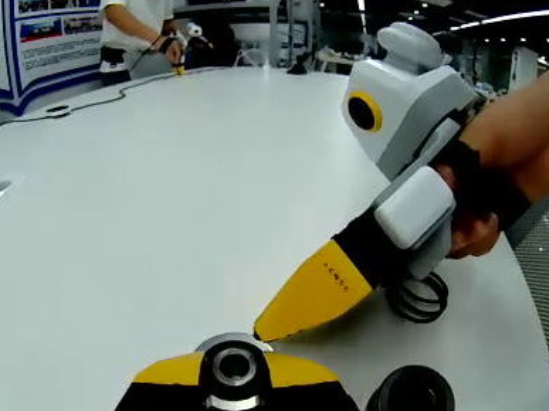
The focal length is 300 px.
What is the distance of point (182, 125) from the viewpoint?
0.489m

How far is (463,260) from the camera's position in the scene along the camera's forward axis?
218 millimetres

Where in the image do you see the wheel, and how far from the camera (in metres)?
(236, 367), 0.119 metres

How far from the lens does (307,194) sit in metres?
0.295

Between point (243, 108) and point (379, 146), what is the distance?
475 mm

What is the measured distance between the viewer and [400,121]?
0.502 feet

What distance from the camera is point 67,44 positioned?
1.690 m

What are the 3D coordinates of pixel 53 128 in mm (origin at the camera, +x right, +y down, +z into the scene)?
(-476, -177, 514)

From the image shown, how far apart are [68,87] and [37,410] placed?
2.548 m

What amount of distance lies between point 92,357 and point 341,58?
5.652 m

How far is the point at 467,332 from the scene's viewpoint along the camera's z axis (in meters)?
0.155

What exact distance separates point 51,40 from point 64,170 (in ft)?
7.118

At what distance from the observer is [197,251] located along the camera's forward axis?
211 mm

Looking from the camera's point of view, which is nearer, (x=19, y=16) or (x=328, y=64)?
(x=19, y=16)

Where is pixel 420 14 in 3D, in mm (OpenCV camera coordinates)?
(3188, -3912, 4814)

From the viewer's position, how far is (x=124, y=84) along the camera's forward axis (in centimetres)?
106.8

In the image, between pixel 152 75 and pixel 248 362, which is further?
pixel 152 75

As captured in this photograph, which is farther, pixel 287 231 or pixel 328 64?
pixel 328 64
